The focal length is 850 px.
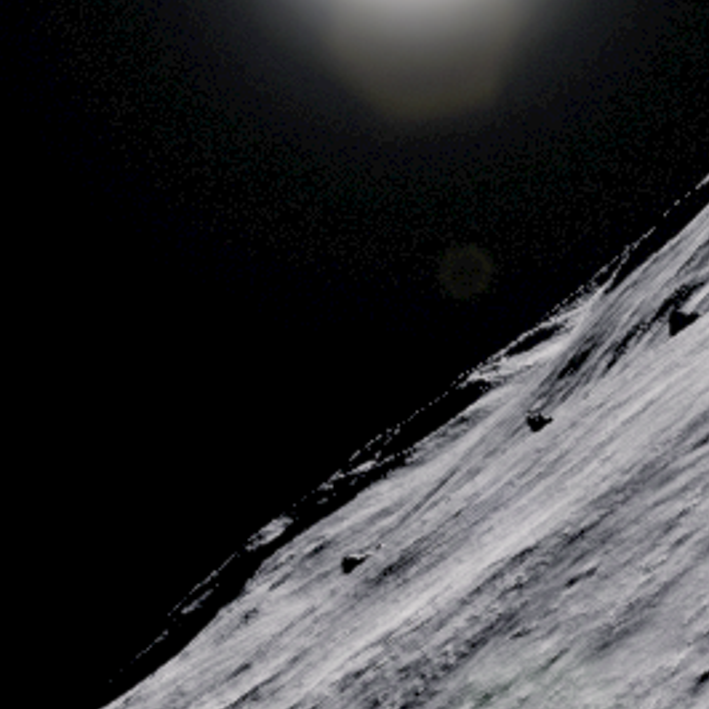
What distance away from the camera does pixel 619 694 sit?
8.20m

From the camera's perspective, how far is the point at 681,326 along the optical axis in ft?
177

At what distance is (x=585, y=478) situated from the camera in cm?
2220

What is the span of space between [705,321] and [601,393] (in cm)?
722

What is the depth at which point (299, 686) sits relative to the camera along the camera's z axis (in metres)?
30.3

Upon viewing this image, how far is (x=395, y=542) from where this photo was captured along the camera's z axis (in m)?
51.9

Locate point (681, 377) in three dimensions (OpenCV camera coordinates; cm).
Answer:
(1004, 74, 2474)

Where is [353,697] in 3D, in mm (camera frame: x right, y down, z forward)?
(114, 8369, 20717)

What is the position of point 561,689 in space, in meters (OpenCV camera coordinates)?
(2.48, 3.97, 9.70)

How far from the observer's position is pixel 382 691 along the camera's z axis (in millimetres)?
18432

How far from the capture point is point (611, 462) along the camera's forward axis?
21050 mm

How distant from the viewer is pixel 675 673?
752 cm

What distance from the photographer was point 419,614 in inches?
940
